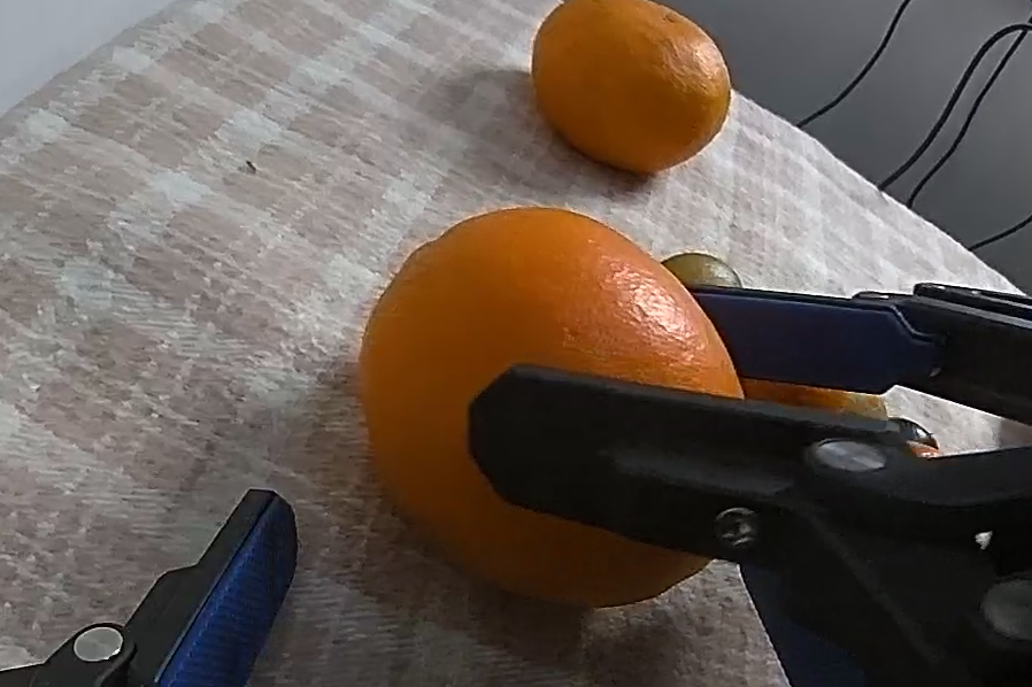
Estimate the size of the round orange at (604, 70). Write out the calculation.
Physical size ≈ 7.2 cm
Endpoints: (537, 36), (720, 128)
Size in the image = √((720 − 537)² + (128 − 36)²) = 205 px
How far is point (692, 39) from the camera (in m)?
0.232
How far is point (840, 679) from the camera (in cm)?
7.0
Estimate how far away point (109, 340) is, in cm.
12.9
